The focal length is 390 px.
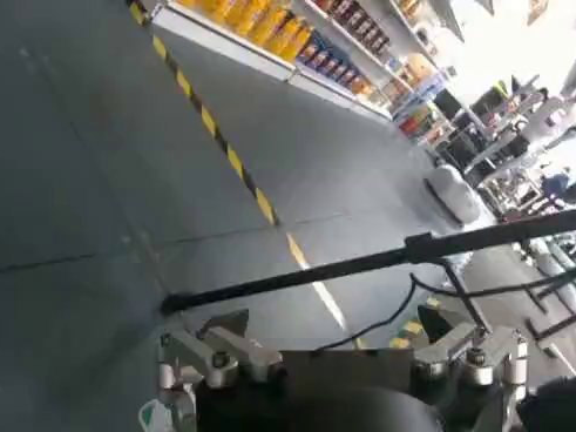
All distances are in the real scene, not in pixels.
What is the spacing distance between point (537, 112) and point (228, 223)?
2.90 metres

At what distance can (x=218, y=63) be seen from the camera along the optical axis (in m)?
1.80

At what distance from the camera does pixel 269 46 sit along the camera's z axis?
199.0cm

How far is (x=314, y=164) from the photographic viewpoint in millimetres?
1830

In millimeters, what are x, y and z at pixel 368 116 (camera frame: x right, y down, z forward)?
(831, -1010, 3934)

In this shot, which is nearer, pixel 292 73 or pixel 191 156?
pixel 191 156

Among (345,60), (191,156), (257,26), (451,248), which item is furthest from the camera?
(345,60)

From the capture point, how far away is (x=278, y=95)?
7.076ft

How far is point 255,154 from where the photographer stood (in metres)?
1.45

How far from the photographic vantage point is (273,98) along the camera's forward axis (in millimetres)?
2069

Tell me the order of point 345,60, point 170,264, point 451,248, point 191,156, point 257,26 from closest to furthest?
point 451,248, point 170,264, point 191,156, point 257,26, point 345,60

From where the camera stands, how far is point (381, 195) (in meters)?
2.30

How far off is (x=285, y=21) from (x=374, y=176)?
1.06 meters

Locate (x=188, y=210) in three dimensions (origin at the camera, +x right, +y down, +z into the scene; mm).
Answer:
(-240, -12, 966)

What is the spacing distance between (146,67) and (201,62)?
1.341 ft

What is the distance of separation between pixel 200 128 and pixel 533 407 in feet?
3.79

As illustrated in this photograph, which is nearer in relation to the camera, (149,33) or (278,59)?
(149,33)

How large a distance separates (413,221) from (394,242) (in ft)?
2.02

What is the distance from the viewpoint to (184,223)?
922 mm

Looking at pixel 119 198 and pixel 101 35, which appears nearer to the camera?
pixel 119 198

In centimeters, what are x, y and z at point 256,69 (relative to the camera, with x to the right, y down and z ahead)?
(-16.9, -79.6, 215.3)

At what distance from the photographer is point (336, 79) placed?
9.155 feet

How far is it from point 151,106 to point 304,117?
3.880ft
